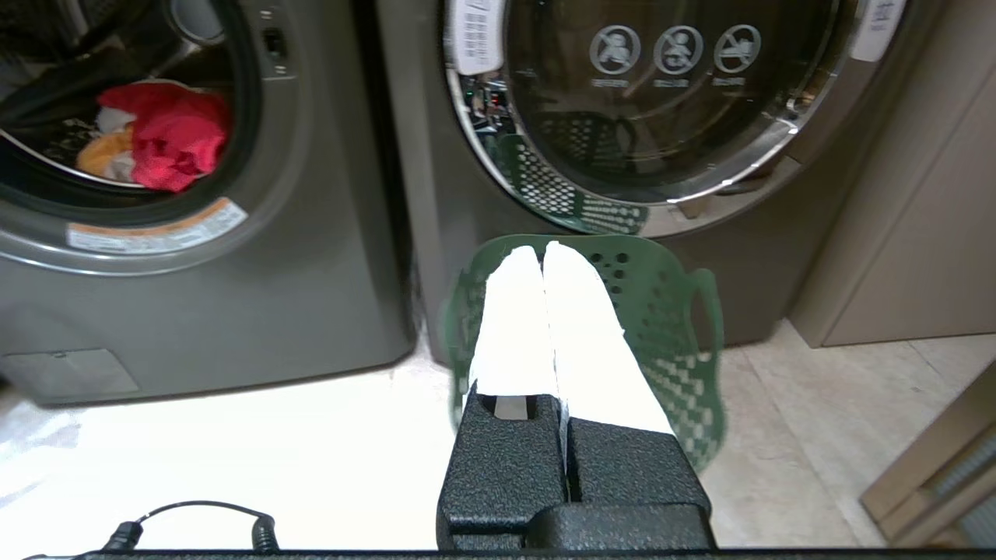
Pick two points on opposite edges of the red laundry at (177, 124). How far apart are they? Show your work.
Physical span: about 15.2 cm
Opposite edges: (133, 145), (225, 103)
Apparent span = sqrt((225 - 133)^2 + (145 - 103)^2) = 101 px
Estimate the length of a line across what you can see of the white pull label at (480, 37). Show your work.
Physical span: about 5.3 cm
Opposite edges: (452, 37), (501, 37)
Apparent span = 501 - 452 = 49 px
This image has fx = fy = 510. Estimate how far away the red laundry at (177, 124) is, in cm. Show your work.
Distance = focal length * physical span / apparent span = 510 * 15.2 / 101 = 76.8 cm
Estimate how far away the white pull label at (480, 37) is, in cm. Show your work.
Distance = focal length * physical span / apparent span = 510 * 5.3 / 49 = 55.2 cm
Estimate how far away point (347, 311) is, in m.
0.819
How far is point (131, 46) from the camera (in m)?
0.980
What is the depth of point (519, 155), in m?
0.636
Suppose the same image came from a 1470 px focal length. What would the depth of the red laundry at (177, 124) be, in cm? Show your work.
Distance = focal length * physical span / apparent span = 1470 * 15.2 / 101 = 221.2 cm
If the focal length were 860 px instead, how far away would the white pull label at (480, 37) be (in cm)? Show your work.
Distance = focal length * physical span / apparent span = 860 * 5.3 / 49 = 93.0 cm
